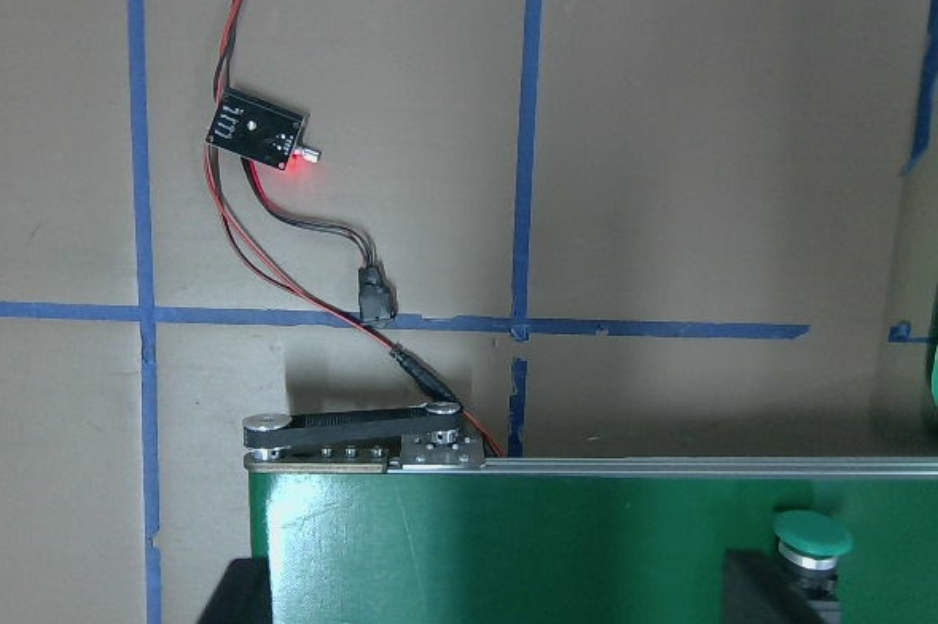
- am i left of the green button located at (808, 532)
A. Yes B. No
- A
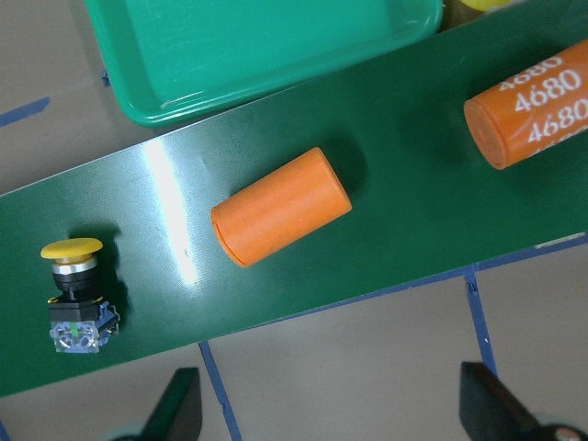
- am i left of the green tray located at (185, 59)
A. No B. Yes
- A
